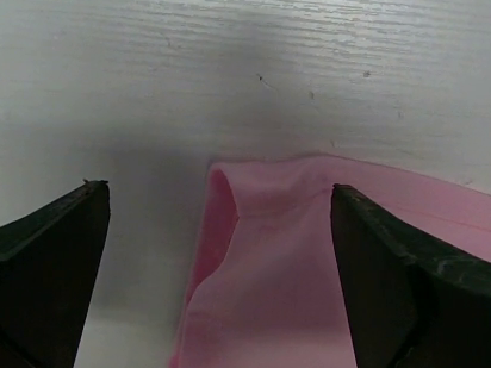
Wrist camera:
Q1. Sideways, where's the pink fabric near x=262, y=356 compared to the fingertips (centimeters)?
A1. right by 1.7

